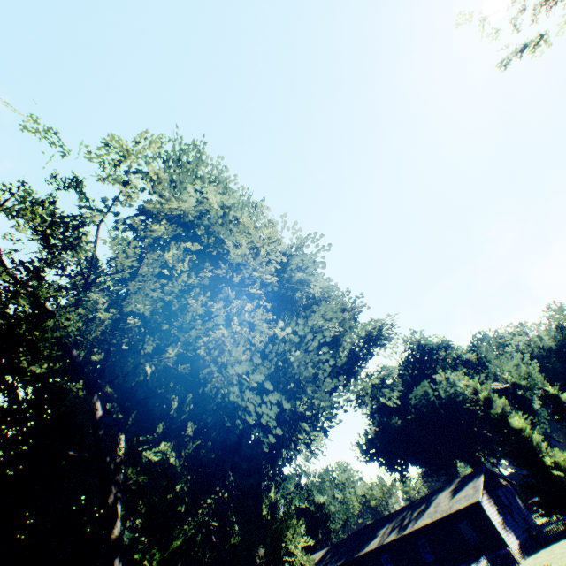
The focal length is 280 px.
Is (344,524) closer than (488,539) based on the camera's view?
No

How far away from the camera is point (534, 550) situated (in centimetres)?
2536

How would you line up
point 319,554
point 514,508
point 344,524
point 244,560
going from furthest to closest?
point 344,524, point 319,554, point 514,508, point 244,560

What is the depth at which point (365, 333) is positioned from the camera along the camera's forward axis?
36.3 m

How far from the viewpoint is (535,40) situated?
15.6 meters

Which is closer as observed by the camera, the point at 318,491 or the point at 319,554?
the point at 319,554

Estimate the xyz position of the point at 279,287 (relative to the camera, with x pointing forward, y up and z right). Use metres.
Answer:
(26.95, -0.46, -0.29)

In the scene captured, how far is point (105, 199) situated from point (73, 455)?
13427 millimetres

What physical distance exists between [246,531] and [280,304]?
17.6 meters

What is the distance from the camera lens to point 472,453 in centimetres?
4191

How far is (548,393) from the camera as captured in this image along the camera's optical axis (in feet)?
193

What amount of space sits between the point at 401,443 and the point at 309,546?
1593 inches

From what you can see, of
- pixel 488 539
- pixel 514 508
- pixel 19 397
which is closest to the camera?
pixel 19 397

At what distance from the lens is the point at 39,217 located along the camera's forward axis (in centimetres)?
927

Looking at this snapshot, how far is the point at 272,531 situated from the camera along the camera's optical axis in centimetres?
1758

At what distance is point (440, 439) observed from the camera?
4231 centimetres

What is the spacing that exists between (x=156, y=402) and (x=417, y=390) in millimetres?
41105

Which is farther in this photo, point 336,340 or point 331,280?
point 331,280

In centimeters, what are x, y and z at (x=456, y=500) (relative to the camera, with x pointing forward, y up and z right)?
(2772, -2127, 1702)

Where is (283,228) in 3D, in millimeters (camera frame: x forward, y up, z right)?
(31828, 6117, 50)

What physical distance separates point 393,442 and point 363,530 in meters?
11.7

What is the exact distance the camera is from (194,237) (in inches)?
918

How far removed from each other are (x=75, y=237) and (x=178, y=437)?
11.1 m
